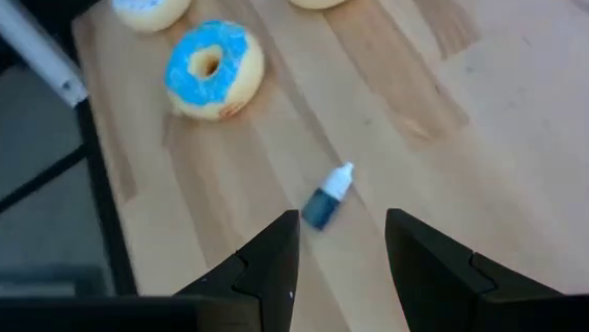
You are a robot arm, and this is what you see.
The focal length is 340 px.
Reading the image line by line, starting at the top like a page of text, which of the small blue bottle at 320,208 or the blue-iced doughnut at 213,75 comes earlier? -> the blue-iced doughnut
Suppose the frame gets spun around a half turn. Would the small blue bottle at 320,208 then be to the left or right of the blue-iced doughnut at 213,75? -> left
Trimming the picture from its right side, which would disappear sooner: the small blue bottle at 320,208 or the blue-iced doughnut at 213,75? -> the small blue bottle
